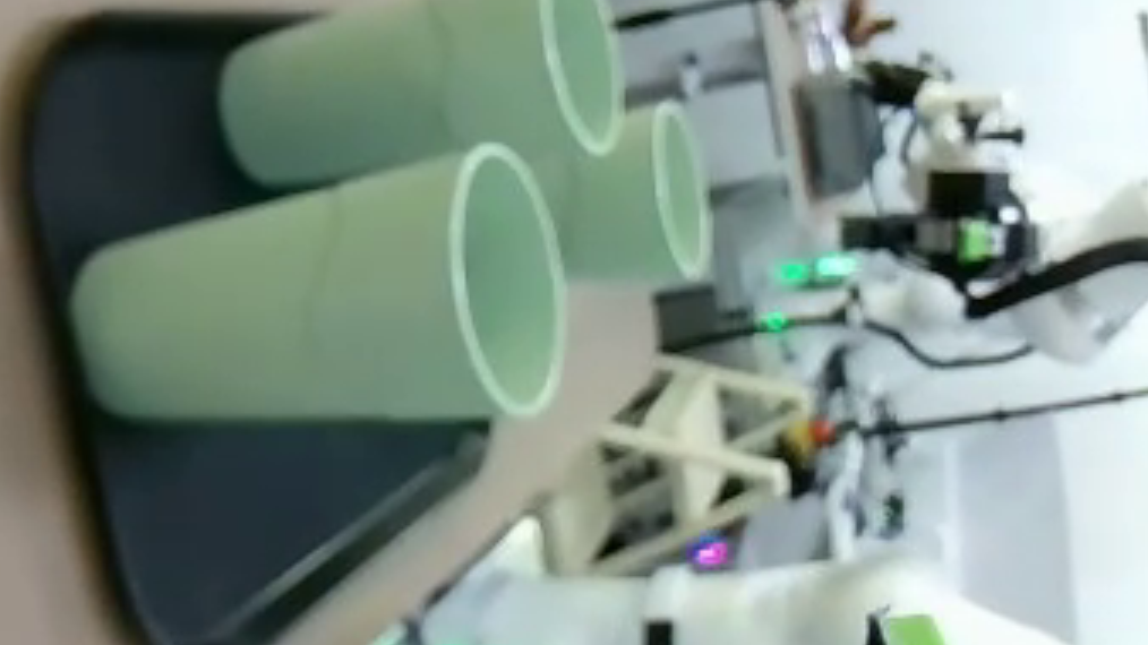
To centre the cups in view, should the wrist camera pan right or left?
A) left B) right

A

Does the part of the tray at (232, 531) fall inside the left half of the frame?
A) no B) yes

B

